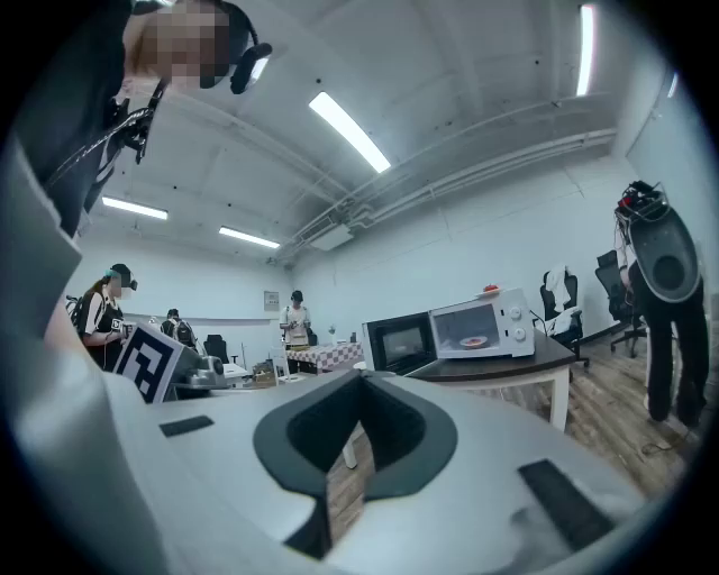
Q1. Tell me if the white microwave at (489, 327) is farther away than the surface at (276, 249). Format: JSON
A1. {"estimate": false}

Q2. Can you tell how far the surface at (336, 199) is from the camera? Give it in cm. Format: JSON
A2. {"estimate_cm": 297.0}

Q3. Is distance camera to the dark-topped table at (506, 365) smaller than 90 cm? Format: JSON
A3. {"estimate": true}

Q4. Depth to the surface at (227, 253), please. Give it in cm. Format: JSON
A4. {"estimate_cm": 346.8}

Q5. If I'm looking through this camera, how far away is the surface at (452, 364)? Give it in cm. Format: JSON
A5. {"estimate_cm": 62.8}

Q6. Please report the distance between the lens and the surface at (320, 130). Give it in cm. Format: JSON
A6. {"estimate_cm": 177.8}

